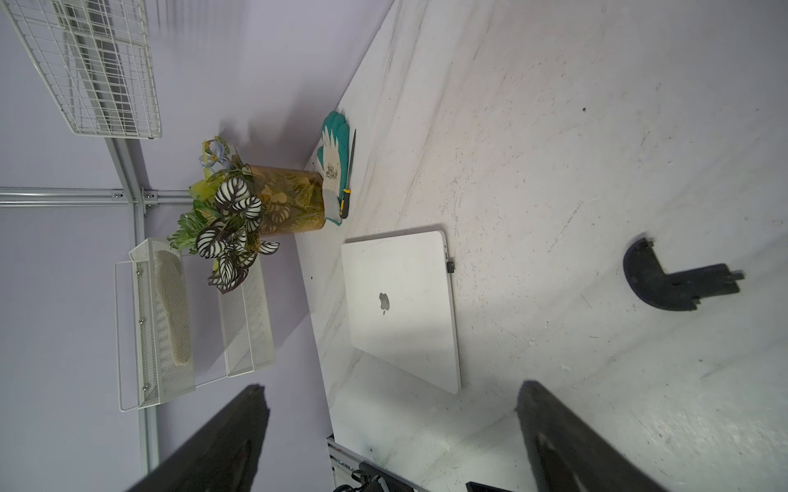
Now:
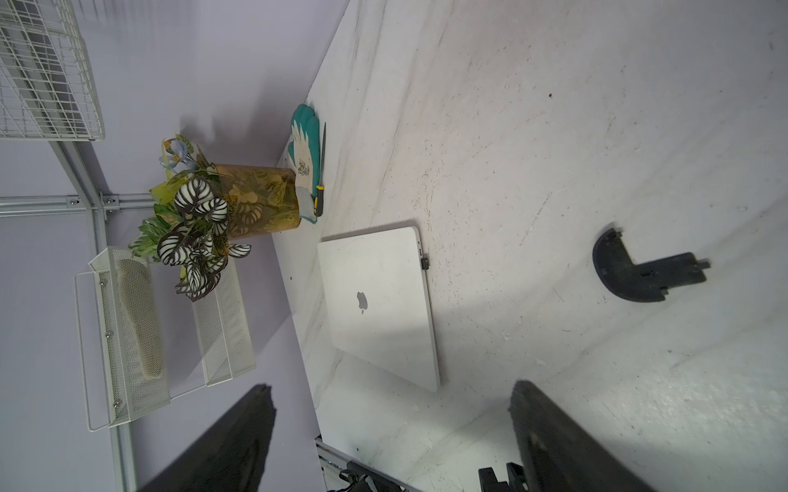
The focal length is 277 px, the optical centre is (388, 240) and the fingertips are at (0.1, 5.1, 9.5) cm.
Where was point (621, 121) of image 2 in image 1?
[656, 136]
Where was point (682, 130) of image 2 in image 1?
[717, 146]
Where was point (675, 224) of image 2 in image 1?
[708, 235]
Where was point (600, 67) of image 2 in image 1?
[635, 84]
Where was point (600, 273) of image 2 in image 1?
[630, 281]
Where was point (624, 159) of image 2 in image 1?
[657, 171]
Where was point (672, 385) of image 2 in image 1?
[703, 394]
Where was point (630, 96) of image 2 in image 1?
[664, 112]
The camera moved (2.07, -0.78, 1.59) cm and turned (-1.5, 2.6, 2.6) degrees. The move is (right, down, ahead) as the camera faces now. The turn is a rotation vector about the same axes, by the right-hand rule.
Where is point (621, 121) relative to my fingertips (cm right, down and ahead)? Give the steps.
Same point in image 1: (656, 136)
Lens distortion: small
With the camera's turn undone = (656, 136) rotated by (1.5, -2.6, -2.6) degrees = (630, 121)
Parallax in x = 630 - 621 = 9 px, too small to triangulate
Depth ≈ 20.3 cm
Right of the camera ≈ 17.2 cm
Down from the camera ≈ -8.1 cm
From the fingertips = (right, down, depth) - fingertips = (17.2, -8.1, 20.3) - (0.1, 5.1, 9.5) = (17.1, -13.2, 10.8) cm
Between the fingers? no
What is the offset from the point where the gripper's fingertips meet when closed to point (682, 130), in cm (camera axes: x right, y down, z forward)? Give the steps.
Same point in image 1: (717, 146)
Lens distortion: small
With the camera's turn undone = (717, 146) rotated by (1.5, -2.6, -2.6) degrees = (687, 129)
Parallax in x = 687 - 682 = 5 px, too small to triangulate
Depth ≈ 18.1 cm
Right of the camera ≈ 19.3 cm
Down from the camera ≈ -6.7 cm
From the fingertips = (right, down, depth) - fingertips = (19.3, -6.7, 18.1) - (0.1, 5.1, 9.5) = (19.2, -11.8, 8.6) cm
Between the fingers? no
